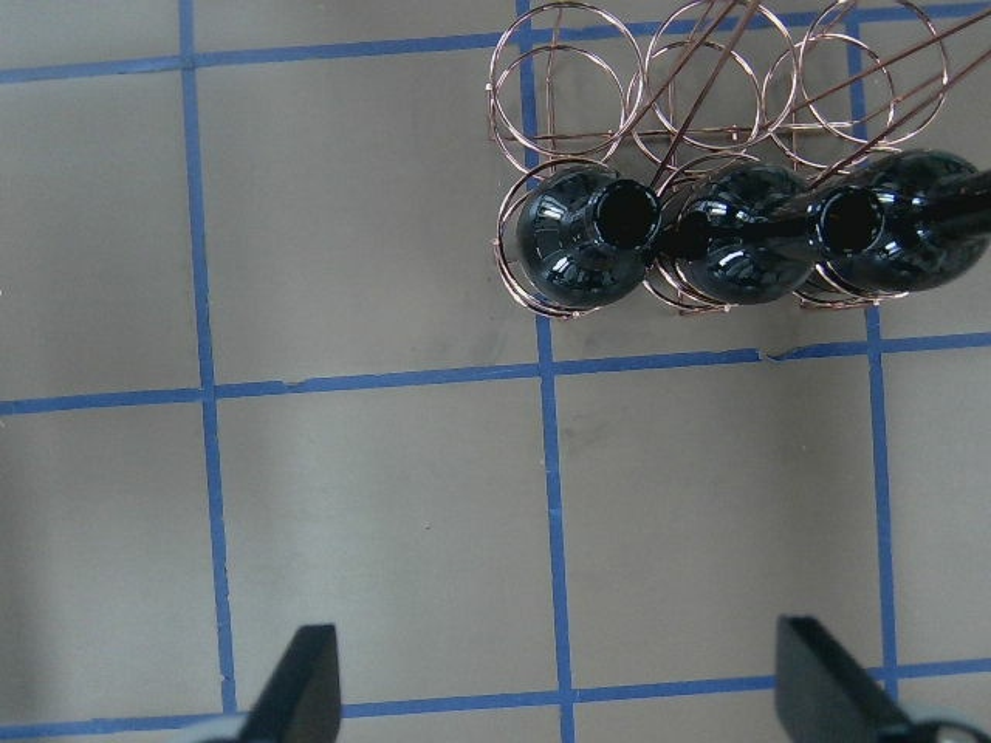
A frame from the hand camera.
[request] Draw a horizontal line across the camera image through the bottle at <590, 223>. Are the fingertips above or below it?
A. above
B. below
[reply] B
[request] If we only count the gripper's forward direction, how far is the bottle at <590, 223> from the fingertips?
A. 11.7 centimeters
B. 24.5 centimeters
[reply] A
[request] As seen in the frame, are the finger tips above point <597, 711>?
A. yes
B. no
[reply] A
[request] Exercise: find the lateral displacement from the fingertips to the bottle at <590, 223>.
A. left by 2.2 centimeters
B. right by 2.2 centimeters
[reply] B
